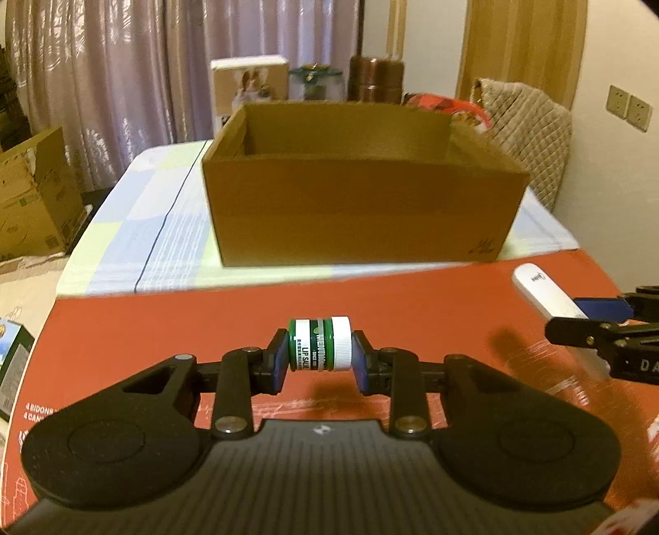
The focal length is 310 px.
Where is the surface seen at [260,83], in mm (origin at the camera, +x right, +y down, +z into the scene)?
(-105, -302, 452)

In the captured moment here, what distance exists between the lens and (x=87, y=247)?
340mm

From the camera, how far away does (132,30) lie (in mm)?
888

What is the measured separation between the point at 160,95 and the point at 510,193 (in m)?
1.471

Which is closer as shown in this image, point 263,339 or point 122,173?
point 263,339

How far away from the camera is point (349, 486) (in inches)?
1.70

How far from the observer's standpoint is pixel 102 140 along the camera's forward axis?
120.0 centimetres

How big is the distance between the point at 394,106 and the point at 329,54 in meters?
1.108

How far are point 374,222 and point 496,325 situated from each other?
0.550ft

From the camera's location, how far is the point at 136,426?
5.2 centimetres

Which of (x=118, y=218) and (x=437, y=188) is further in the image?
(x=118, y=218)

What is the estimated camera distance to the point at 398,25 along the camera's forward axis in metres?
0.776

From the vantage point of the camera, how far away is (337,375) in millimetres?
241

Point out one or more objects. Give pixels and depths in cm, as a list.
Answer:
- remote [544, 294]: 17.8 cm
- small green lip-salve jar [320, 345]: 13.2 cm
- red mat [206, 321]: 27.5 cm
- open brown cardboard box [363, 206]: 28.5 cm

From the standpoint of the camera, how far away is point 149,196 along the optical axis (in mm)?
437

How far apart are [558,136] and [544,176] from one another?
5.45 inches

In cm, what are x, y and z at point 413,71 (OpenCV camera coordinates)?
(28.7, -59.5, 80.1)

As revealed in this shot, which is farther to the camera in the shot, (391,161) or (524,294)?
(391,161)
